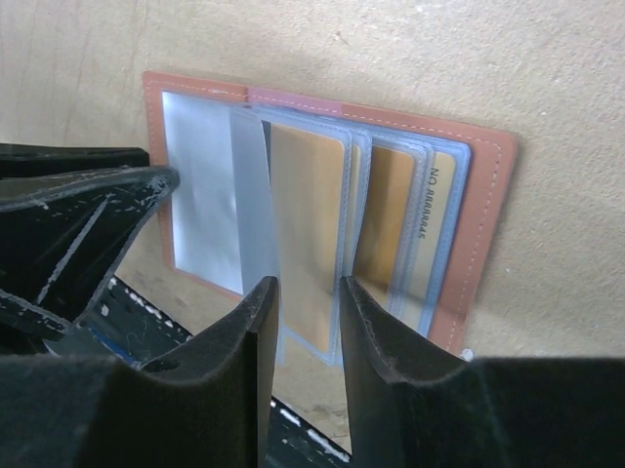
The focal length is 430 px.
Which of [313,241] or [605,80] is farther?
[313,241]

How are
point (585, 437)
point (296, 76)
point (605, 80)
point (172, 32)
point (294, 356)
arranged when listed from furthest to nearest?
point (294, 356) > point (172, 32) > point (296, 76) > point (605, 80) > point (585, 437)

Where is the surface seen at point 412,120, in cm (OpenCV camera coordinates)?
(3.3, -3.7, 14.0)

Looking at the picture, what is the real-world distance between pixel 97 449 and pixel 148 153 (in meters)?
0.201

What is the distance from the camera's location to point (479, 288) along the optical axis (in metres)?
0.148

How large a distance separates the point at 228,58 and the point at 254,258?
8.5cm

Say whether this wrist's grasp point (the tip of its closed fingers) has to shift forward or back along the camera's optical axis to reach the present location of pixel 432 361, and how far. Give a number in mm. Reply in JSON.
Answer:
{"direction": "back", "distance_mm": 75}

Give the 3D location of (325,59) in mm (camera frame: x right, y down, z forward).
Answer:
(5, -61, 148)

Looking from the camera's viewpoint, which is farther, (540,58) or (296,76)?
(296,76)

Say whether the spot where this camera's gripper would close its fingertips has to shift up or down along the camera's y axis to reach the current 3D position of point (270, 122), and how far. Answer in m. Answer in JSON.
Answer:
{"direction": "up", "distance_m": 0.059}

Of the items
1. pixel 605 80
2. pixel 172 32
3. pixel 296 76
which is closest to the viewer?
pixel 605 80

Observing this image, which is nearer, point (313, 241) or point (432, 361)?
point (432, 361)

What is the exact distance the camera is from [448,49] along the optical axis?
0.127 metres

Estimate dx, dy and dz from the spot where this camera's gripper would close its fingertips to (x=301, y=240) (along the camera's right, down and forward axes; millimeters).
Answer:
(-3, -15, 22)

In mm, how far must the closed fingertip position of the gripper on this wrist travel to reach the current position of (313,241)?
24

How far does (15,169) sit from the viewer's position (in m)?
0.165

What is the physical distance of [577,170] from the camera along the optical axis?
0.120 m

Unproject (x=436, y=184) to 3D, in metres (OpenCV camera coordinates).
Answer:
(0.042, -0.017, 0.143)

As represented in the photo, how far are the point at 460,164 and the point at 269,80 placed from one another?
79 millimetres

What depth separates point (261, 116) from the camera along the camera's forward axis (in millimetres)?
162

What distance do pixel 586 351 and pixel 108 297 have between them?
274 millimetres

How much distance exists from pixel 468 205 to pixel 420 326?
52 mm

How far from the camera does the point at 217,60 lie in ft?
0.565

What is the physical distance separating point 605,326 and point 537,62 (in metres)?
0.083

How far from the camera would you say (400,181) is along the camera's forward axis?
0.148 m

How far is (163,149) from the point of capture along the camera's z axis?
0.204 metres

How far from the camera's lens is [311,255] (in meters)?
0.172
